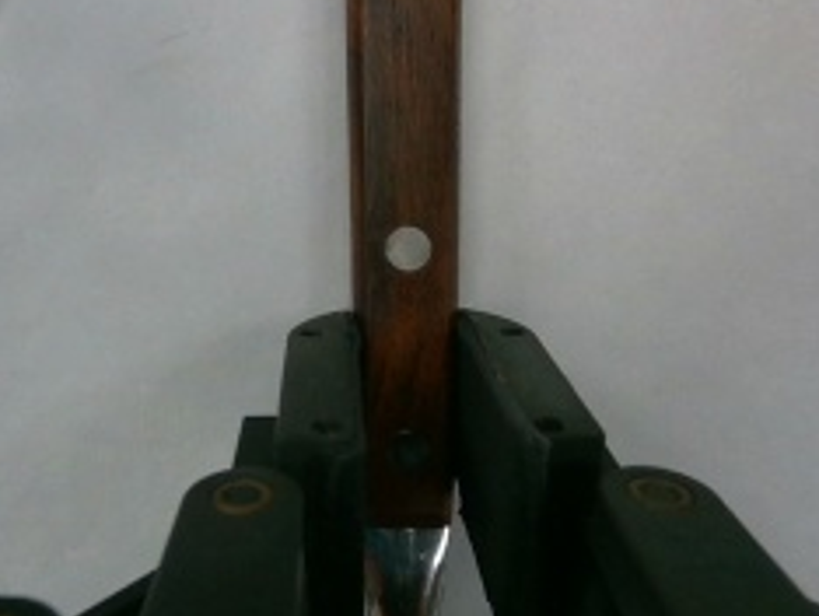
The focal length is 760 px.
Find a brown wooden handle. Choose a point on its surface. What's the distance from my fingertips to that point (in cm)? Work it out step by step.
Where the fingertips would meet: at (407, 374), depth ≈ 11.4 cm
Brown wooden handle: at (411, 470), depth ≈ 9.0 cm
Forward = object depth - fingertip depth = 9.0 - 11.4 = -2.4 cm
Right of the fingertips ≈ -0.1 cm
Down from the fingertips ≈ 1.0 cm
Total distance = sqrt(forward^2 + right^2 + down^2) = sqrt((-2.4)^2 + (-0.1)^2 + 1.0^2) = 2.6 cm
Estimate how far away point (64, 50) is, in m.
0.110
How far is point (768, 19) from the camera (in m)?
0.109
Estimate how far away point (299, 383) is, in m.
0.079
